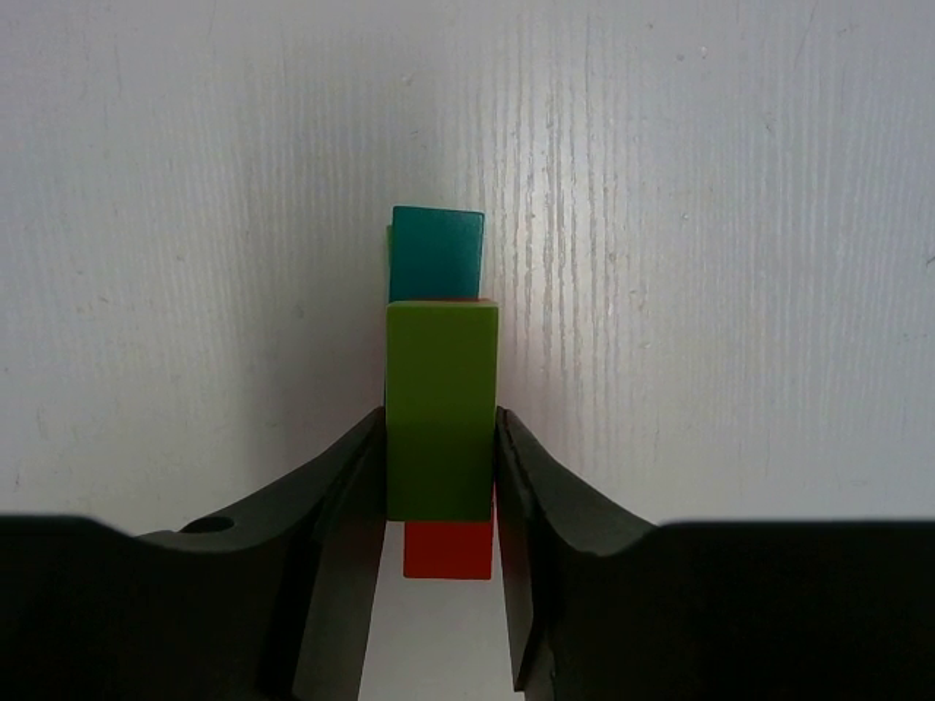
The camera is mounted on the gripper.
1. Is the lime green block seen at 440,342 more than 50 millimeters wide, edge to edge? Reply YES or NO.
NO
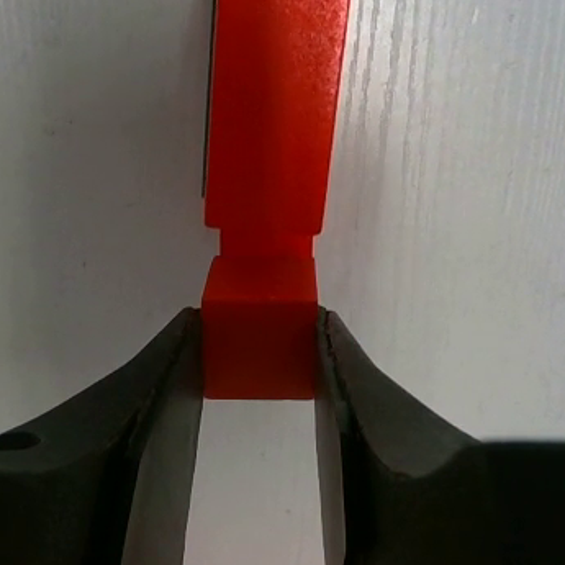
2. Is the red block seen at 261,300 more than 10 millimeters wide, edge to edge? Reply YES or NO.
YES
